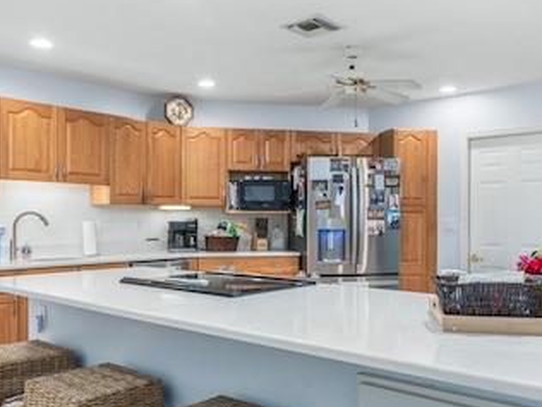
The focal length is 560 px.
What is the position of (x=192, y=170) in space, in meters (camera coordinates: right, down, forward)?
(-0.77, -0.32, 5.53)

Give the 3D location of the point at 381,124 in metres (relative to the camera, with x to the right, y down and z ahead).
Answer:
(1.22, -0.86, 6.16)

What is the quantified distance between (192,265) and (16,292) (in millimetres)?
3024

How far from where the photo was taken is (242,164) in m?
5.73

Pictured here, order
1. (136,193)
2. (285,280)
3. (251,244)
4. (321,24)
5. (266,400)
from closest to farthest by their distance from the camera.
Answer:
(266,400), (285,280), (321,24), (136,193), (251,244)

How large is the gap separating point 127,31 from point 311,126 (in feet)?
9.41

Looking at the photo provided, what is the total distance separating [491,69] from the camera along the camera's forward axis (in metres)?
4.55

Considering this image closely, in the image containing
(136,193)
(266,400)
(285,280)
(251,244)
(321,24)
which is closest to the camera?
(266,400)

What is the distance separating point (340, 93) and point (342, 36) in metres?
0.48

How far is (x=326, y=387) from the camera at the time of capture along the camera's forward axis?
165 centimetres

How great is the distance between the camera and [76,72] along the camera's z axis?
4.74 metres

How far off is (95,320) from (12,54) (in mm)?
2627

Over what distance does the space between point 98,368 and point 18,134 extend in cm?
279

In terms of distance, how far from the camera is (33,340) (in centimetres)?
266

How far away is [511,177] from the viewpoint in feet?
17.0

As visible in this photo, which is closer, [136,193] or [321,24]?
[321,24]

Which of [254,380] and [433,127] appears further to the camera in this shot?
[433,127]

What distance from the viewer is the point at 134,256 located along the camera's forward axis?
16.3ft

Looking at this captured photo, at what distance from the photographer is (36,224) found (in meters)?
4.73

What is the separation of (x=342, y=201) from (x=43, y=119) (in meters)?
2.70

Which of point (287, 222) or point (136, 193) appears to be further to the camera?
point (287, 222)

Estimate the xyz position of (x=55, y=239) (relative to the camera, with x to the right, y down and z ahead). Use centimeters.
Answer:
(-187, 32, 484)

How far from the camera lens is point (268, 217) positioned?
242 inches
